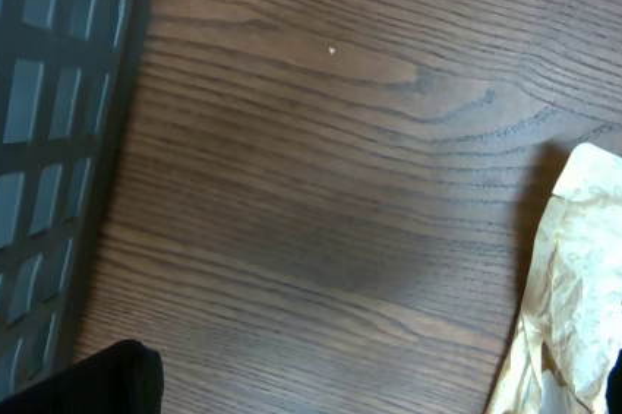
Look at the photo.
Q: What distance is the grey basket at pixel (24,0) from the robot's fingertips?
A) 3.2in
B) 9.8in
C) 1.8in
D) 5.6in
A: D
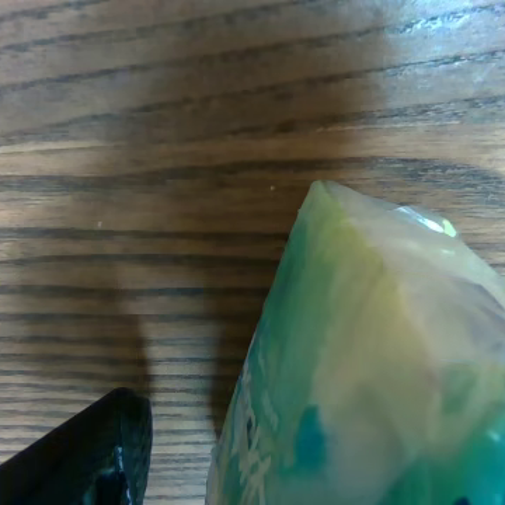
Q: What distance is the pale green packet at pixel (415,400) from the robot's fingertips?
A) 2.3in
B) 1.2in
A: A
